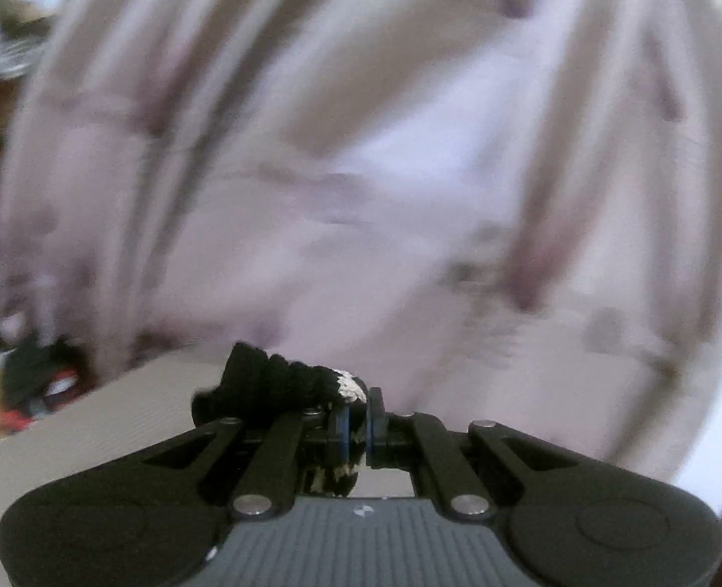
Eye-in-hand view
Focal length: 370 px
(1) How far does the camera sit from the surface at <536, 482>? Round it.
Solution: about 0.06 meters
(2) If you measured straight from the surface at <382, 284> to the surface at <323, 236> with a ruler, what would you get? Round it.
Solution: about 0.11 meters
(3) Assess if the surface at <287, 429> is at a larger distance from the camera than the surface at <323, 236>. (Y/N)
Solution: N
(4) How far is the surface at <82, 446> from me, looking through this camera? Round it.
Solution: about 0.29 meters
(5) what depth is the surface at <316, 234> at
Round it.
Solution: about 0.55 meters
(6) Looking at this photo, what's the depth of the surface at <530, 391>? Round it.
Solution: about 0.54 meters
